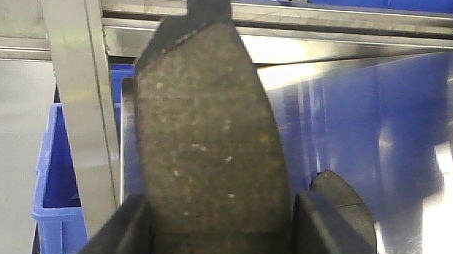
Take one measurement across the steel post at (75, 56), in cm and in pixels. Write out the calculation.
Actual span: about 6.2 cm
Endpoints: (52, 60), (105, 52)
Span in the image = sqrt((105 - 52)^2 + (60 - 52)^2) = 54 px
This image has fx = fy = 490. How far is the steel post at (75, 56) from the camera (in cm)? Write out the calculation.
Distance from the camera = focal length * actual span / span in the image = 490 * 6.2 / 54 = 56.3 cm
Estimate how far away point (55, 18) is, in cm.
56.7
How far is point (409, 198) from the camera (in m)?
0.446
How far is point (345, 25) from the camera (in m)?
0.718
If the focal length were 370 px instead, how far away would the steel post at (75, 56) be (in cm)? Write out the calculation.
Distance from the camera = focal length * actual span / span in the image = 370 * 6.2 / 54 = 42.5 cm
